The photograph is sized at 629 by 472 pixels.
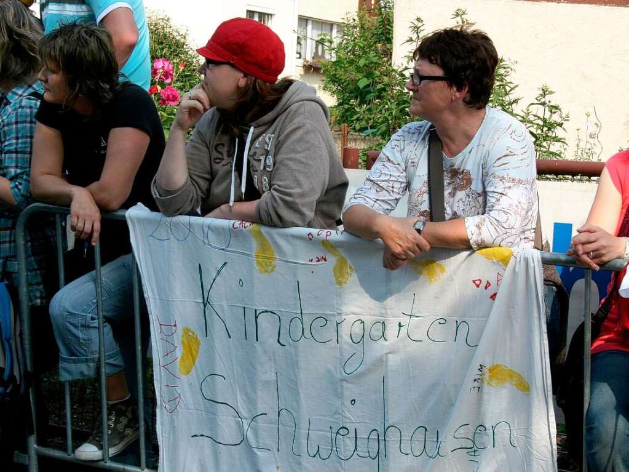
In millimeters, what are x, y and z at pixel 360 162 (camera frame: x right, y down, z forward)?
(432, -692, 7363)

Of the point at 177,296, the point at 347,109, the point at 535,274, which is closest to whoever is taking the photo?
the point at 535,274

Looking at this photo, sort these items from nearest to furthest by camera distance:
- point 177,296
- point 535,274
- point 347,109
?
point 535,274
point 177,296
point 347,109

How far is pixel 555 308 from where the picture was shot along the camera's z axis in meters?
2.99

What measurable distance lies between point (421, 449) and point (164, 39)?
18330mm

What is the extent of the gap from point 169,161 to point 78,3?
1382 millimetres

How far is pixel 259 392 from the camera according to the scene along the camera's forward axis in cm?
322

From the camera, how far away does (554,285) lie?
3.02 m

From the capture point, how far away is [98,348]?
345cm

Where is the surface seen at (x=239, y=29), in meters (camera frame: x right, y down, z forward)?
(-0.32, -0.87, 3.31)

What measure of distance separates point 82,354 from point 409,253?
156 centimetres

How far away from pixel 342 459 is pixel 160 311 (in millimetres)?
989

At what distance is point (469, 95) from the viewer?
3.05m

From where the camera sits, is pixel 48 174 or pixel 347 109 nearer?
pixel 48 174

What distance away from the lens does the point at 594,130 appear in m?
9.95

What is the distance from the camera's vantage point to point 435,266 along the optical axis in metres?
2.91

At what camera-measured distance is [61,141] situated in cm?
360

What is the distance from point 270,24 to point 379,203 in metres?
23.3

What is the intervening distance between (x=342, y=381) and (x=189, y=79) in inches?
560

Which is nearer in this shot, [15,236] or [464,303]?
[464,303]

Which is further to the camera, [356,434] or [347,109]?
[347,109]

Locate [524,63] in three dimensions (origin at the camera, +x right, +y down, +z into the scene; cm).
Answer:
(281, -230, 1048)

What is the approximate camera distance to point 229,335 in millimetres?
3258
